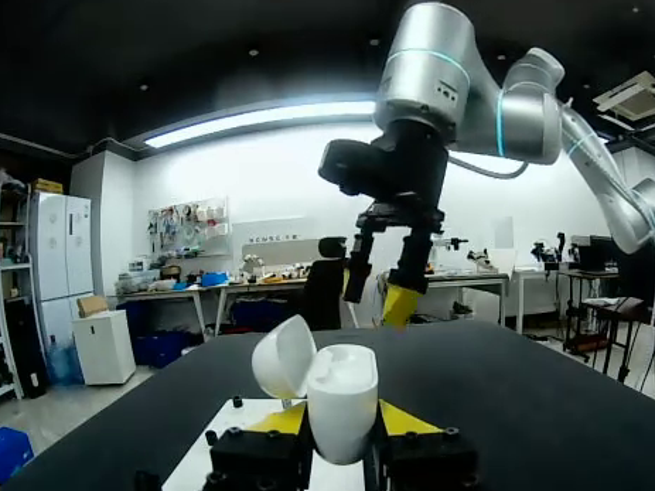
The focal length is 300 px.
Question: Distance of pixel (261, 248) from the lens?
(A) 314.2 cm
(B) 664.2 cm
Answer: (A) 314.2 cm

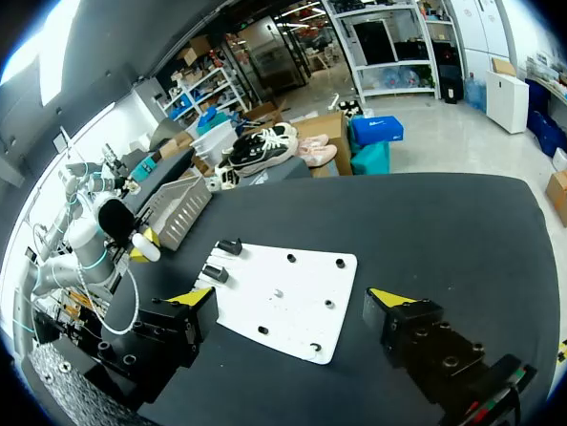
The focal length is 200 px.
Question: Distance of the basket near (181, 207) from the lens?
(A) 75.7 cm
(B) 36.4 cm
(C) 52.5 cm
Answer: (C) 52.5 cm

